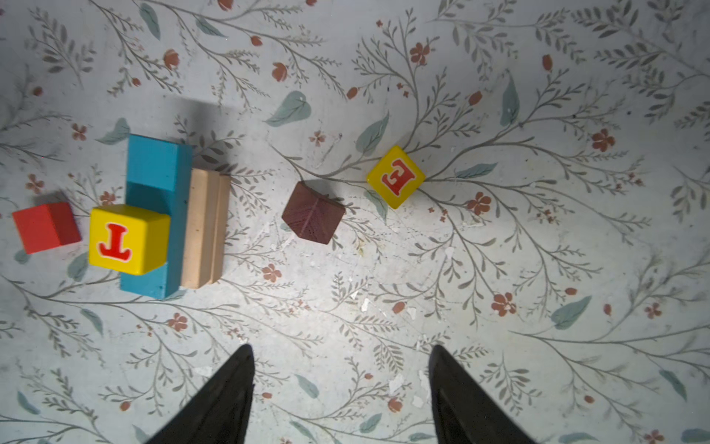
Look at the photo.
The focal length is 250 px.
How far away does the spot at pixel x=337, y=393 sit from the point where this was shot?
Approximately 20.7 cm.
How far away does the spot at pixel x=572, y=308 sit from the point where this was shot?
Approximately 18.9 cm.
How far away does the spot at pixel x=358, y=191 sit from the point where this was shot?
Approximately 18.4 cm.
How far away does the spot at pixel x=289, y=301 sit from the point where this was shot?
Approximately 19.7 cm.
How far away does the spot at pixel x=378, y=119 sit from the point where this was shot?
Approximately 17.6 cm.
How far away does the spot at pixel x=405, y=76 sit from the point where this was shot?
Approximately 17.2 cm.
